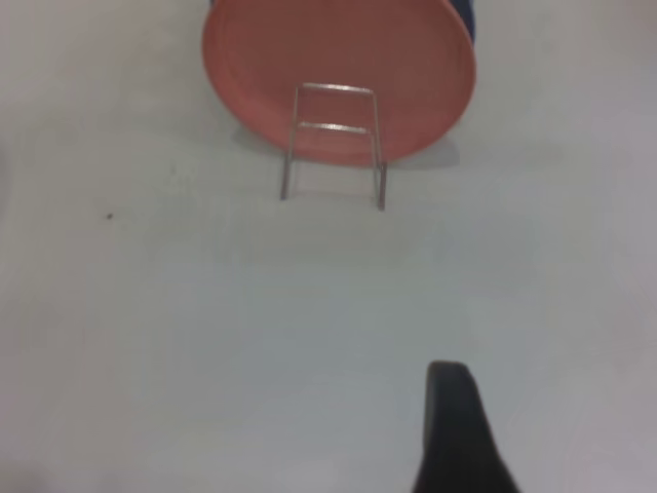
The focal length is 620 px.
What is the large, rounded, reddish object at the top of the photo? It looks like a plate or shallow dish.
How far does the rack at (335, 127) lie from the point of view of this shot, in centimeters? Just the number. 53.5
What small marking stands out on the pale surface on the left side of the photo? There is a small dark speck on the pale surface.
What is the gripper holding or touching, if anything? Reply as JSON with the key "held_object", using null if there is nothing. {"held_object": null}
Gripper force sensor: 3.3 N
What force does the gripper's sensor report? The gripper's force sensor reports 3.3 N.
